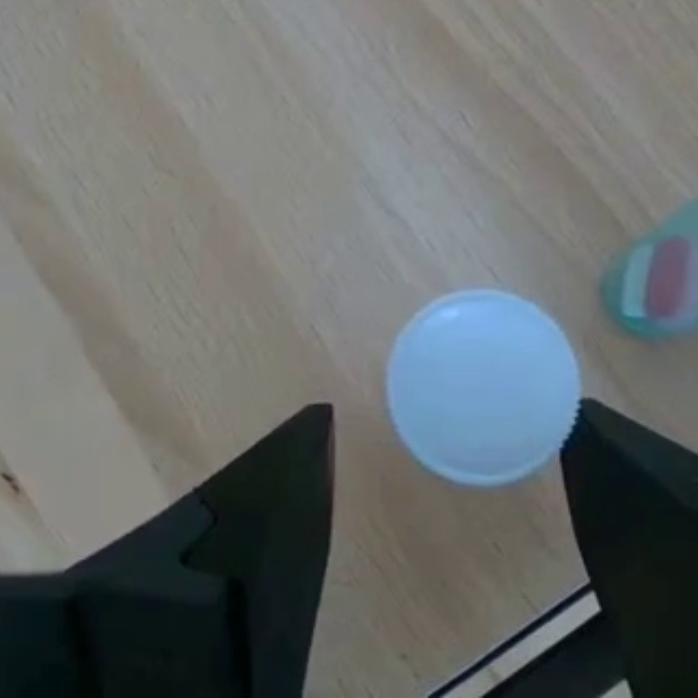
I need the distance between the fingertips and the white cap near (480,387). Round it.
2 cm

